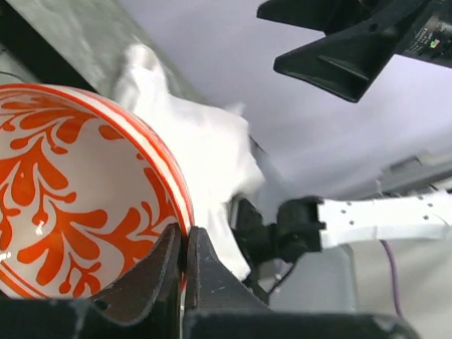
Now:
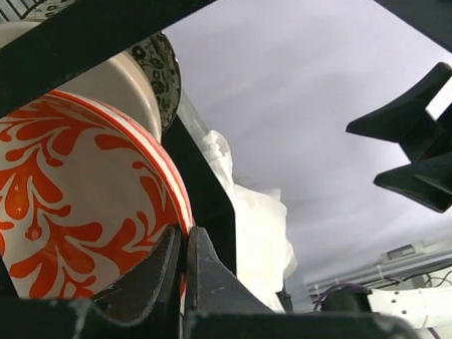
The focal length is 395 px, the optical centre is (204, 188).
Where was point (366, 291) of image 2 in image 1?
[317, 201]
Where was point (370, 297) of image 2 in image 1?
[320, 207]
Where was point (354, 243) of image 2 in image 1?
[347, 158]
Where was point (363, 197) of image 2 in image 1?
[345, 106]
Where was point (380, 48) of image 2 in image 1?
out of view
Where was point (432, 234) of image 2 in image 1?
[436, 143]
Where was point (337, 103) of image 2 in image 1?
hidden
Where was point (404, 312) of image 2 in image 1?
[351, 222]
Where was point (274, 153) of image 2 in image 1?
[237, 66]
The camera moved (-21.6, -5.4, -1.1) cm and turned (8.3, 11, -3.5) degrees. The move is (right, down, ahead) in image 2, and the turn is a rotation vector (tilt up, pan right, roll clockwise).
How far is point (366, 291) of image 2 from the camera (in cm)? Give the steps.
Match in image 1: (317, 201)
Lens distortion: small
Without the rotation = (317, 201) rotated by (-8.3, -11, 3.5) degrees = (237, 262)
Parallax in x = 237 - 366 = -129 px
Pixels from centre = 237 - 204 = 33 px
Depth = (focal length · move right - pixels from centre · move ahead) / parallax = (395 · (-21.6) - 33 · (-1.1)) / (-129) = (-8532 - (-36.3)) / (-129) = -8495.7 / (-129) = 65.9 cm
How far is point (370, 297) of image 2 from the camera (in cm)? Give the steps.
Match in image 1: (320, 207)
Lens distortion: small
Without the rotation = (320, 207) rotated by (-8.3, -11, 3.5) degrees = (239, 268)
Parallax in x = 239 - 370 = -131 px
Pixels from centre = 239 - 204 = 35 px
Depth = (focal length · move right - pixels from centre · move ahead) / parallax = (395 · (-21.6) - 35 · (-1.1)) / (-131) = (-8532 - (-38.5)) / (-131) = -8493.5 / (-131) = 64.8 cm
